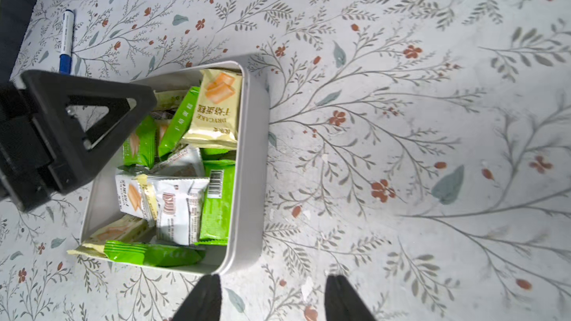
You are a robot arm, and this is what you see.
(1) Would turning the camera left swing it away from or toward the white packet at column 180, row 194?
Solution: Toward
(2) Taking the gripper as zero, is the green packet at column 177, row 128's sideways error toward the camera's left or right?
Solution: Left
